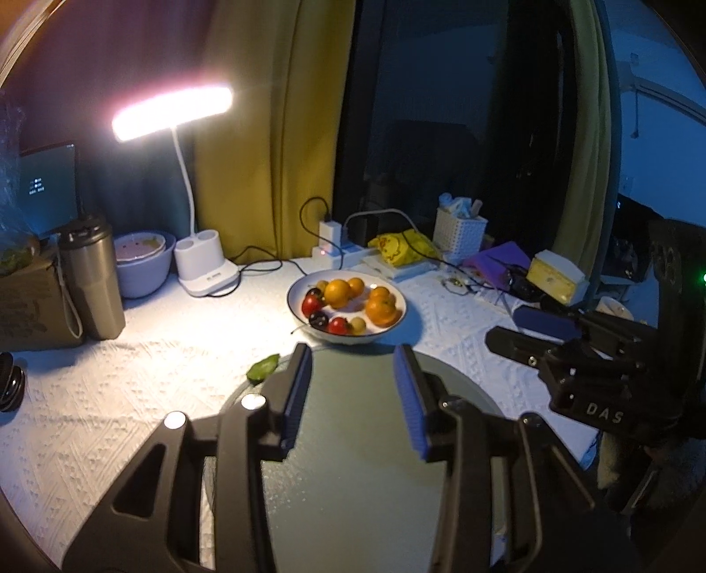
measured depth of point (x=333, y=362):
32.0 cm
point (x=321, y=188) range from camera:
49.2 cm
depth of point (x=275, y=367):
29.8 cm
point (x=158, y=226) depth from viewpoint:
40.6 cm
